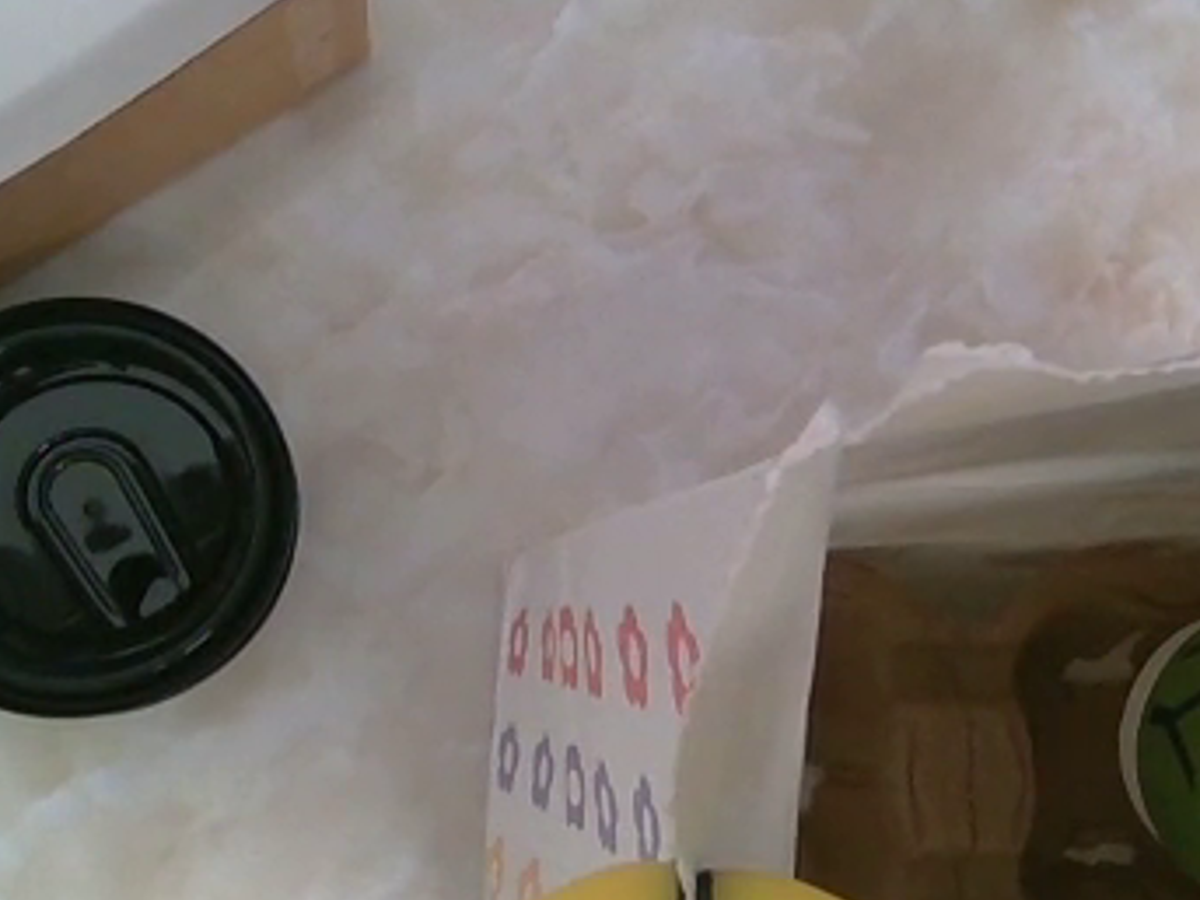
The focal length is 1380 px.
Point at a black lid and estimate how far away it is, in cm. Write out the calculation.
Position in the image: (75, 485)
Opposite edges: (73, 299), (73, 712)
Size in pixels = 712 - 299 = 413 px
Physical size ≈ 8.9 cm
Depth = focal length × physical size / size in pixels = 1380 × 8.9 / 413 = 29.7 cm
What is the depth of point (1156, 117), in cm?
40.6
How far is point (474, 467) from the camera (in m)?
0.349
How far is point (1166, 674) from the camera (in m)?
0.283
